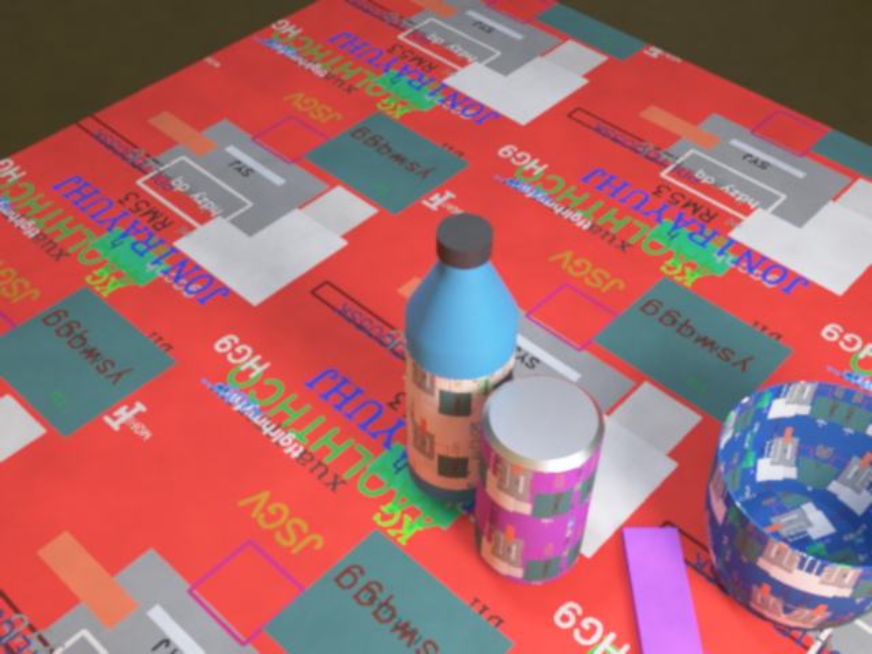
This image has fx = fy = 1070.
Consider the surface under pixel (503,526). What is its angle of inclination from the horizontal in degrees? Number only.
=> 90
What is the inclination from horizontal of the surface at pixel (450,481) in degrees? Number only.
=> 90
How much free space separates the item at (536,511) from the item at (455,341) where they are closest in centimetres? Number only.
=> 0.8
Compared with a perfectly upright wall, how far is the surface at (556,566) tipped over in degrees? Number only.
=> 0
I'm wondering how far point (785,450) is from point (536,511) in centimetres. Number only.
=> 18.3
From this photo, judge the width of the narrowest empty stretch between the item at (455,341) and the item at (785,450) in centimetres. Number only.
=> 12.1
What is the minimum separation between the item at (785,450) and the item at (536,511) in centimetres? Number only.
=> 6.4
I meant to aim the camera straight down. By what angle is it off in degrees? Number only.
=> 43
